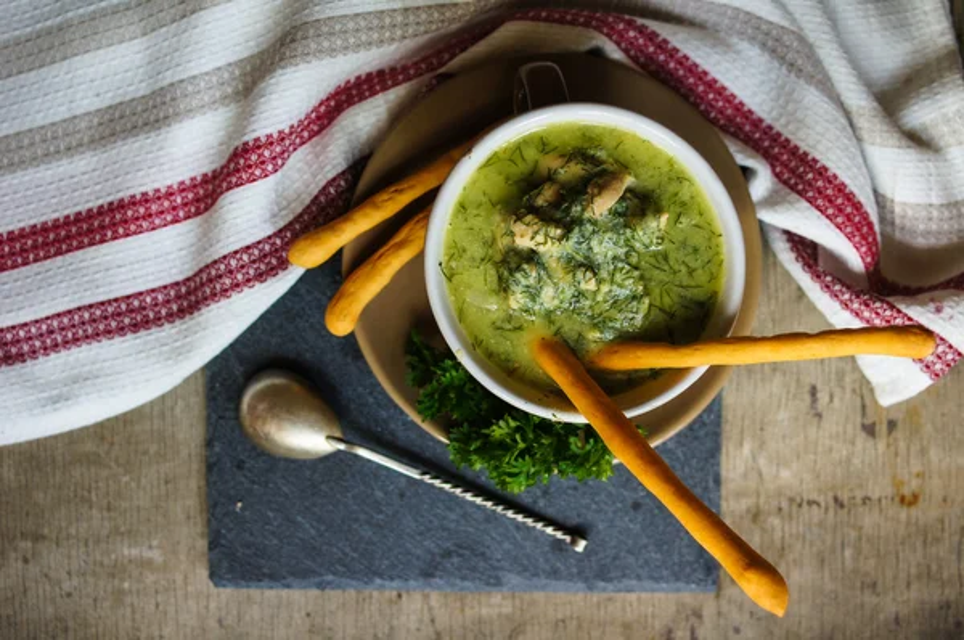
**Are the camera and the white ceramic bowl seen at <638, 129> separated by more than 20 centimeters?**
yep

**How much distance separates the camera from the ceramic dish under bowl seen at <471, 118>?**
57.9 centimeters

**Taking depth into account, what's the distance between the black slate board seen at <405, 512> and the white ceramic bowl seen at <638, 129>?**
22.0 centimeters

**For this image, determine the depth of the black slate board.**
66.0 centimeters

